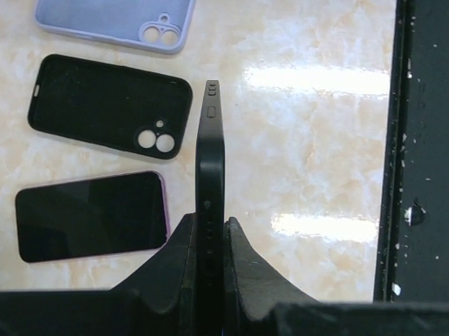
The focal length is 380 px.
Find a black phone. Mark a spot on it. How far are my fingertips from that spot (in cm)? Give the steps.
Where the fingertips would meet: pixel (209, 226), depth ≈ 14.9 cm
Black phone: pixel (93, 217), depth ≈ 34.6 cm
Forward = object depth - fingertip depth = 34.6 - 14.9 = 19.7 cm
Right of the fingertips ≈ -10.6 cm
Down from the fingertips ≈ 1.7 cm
Straight-line distance = sqrt(forward^2 + right^2 + down^2) = sqrt(19.7^2 + (-10.6)^2 + 1.7^2) = 22.4 cm
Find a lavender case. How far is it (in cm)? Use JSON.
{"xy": [125, 7], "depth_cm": 35.9}
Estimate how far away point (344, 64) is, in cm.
33.4
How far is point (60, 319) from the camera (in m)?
0.033
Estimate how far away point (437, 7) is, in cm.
32.4
